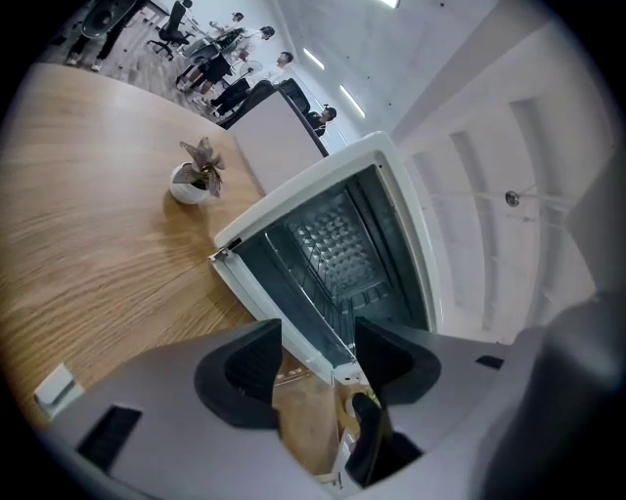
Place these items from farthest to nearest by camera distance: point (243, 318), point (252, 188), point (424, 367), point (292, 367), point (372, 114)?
point (372, 114) > point (252, 188) > point (292, 367) > point (243, 318) > point (424, 367)

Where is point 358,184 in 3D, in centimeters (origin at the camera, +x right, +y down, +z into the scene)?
(6.0, -9.2, 19.8)

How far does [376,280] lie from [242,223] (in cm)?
42.0

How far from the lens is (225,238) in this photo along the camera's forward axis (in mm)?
175

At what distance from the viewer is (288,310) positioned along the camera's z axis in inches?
9.00

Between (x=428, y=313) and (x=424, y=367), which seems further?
(x=428, y=313)

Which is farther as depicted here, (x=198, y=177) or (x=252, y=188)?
(x=252, y=188)

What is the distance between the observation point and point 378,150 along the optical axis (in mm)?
128

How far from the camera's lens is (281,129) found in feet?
1.37

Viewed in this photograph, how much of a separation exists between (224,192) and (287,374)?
14.53 inches

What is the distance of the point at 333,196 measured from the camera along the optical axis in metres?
0.38

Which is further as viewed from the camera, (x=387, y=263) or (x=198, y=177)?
(x=387, y=263)

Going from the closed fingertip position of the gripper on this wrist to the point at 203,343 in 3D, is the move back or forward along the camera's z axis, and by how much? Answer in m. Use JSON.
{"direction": "back", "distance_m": 0.063}

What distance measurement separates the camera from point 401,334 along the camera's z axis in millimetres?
58

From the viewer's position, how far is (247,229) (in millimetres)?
172

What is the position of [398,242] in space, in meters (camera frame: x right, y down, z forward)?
(0.114, -0.007, 0.190)

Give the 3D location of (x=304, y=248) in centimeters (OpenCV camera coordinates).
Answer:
(-3.6, 0.2, 44.1)

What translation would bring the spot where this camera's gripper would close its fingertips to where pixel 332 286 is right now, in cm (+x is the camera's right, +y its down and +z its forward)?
(4.3, 7.4, 36.2)

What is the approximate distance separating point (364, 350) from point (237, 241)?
0.18 m

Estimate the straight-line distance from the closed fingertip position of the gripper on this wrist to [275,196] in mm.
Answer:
128

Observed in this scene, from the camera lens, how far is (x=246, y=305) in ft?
0.57

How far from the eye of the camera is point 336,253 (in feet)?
1.44

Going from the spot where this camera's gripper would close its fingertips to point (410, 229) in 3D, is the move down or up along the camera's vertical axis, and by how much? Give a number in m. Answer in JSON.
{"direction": "up", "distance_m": 0.075}

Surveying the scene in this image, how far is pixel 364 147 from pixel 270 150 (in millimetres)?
441

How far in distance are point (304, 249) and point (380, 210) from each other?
28.5 centimetres

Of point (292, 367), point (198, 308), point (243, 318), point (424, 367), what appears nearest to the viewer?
point (424, 367)

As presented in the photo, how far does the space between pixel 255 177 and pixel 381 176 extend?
1.501 ft
